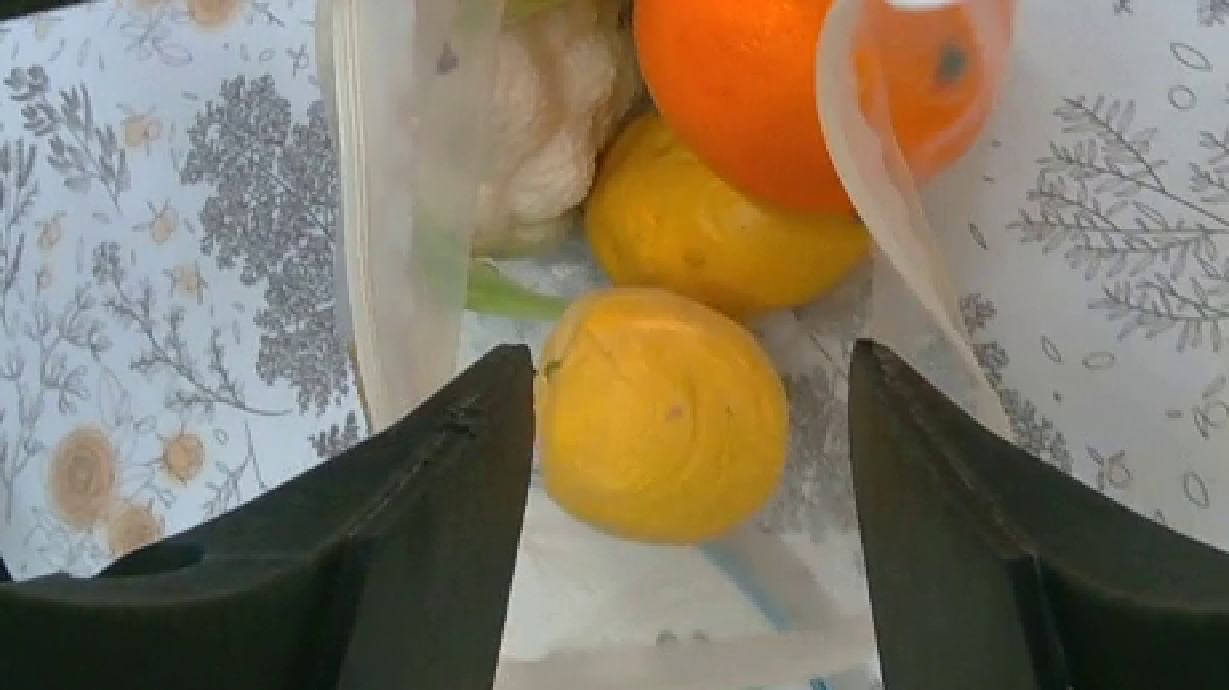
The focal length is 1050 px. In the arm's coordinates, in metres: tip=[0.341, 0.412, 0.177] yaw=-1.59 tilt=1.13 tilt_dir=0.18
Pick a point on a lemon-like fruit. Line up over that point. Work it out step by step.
Lemon-like fruit: pixel (659, 398)
Spot straight below the gripper: (925, 418)
Offset right in the image: about -0.038 m
Offset up in the image: about 0.001 m
Image right, in the arm's axes = (cos(yaw), sin(yaw)) = (cos(-1.59), sin(-1.59)) = (-0.019, -1.000)
Image up, in the arm's axes = (-sin(yaw), cos(yaw)) = (1.000, -0.019)
Move = offset right * image right + offset up * image up = -0.038 * (-0.019, -1.000) + 0.001 * (1.000, -0.019) = (0.002, 0.038) m
Target = tip + move = (0.341, 0.412) + (0.002, 0.038) = (0.343, 0.450) m
Length of the move = sqrt(0.002^2 + 0.038^2) = 0.038 m
Lined up to begin with (within 0.02 m)? 0.038 >= 0.02, so no
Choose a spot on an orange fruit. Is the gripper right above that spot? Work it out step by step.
Orange fruit: pixel (731, 3)
Spot straight below the gripper: (925, 418)
Offset right in the image: about -0.004 m
Offset up in the image: about 0.068 m
Image right, in the arm's axes = (cos(yaw), sin(yaw)) = (cos(-1.59), sin(-1.59)) = (-0.019, -1.000)
Image up, in the arm's axes = (-sin(yaw), cos(yaw)) = (1.000, -0.019)
Move = offset right * image right + offset up * image up = -0.004 * (-0.019, -1.000) + 0.068 * (1.000, -0.019) = (0.068, 0.003) m
Target = tip + move = (0.341, 0.412) + (0.068, 0.003) = (0.409, 0.415) m
Length of the move = sqrt(0.068^2 + 0.003^2) = 0.068 m
Lined up (within 0.02 m)? 0.068 >= 0.02, so no
